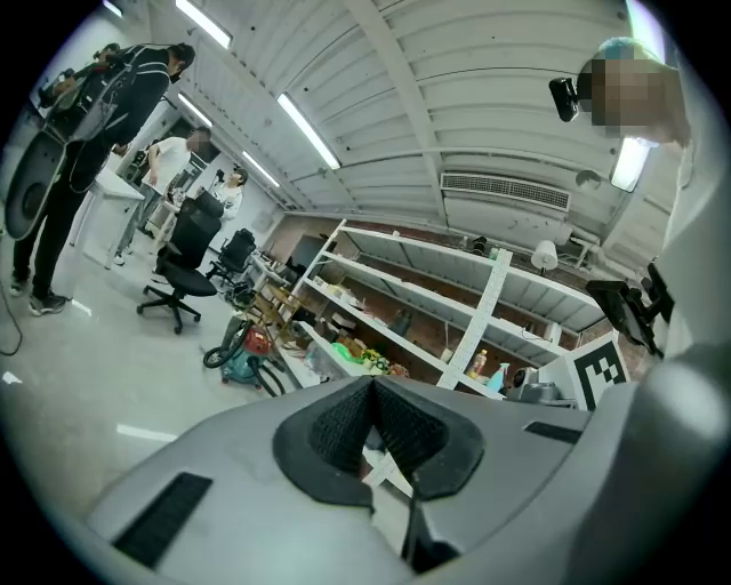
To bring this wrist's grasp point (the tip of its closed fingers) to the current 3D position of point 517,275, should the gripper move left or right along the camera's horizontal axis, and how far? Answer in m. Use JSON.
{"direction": "right", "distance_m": 1.046}

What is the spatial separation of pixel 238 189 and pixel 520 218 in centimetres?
310.5

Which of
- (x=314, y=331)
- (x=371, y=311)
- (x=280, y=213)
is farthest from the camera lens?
(x=280, y=213)

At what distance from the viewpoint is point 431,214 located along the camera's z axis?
247.4 cm

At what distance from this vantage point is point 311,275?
7.630ft

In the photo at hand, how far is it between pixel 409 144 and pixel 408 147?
0.177 ft

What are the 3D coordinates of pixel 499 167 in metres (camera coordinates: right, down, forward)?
(1.295, -1.235, 1.262)

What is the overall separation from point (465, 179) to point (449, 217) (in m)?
0.53

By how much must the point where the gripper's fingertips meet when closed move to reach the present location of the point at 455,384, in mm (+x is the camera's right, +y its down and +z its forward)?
(516, 527, 816)

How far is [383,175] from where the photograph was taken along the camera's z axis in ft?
7.54

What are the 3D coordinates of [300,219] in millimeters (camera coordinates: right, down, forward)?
(-2021, -2072, 4653)

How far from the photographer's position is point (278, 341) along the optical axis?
192.6 cm

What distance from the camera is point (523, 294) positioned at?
46.24 inches

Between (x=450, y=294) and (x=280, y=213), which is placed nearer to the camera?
(x=450, y=294)

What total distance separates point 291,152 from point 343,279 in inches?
110.41

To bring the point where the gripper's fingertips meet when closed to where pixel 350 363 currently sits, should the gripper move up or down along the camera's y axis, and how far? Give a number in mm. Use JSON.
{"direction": "down", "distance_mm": 580}

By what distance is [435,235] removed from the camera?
7.407 feet

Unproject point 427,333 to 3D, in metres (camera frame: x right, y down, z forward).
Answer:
(0.619, 0.457, 1.778)

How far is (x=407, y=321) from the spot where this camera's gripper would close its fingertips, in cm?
134.5

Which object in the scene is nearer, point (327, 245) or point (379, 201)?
point (327, 245)

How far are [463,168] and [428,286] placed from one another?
1.42 m

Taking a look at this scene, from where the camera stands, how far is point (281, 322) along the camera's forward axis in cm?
182.1

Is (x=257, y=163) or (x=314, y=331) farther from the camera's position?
(x=257, y=163)

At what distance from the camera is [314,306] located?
9.053 ft

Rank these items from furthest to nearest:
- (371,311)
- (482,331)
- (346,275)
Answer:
(346,275), (371,311), (482,331)

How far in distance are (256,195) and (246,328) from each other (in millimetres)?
5107

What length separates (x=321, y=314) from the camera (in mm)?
2581
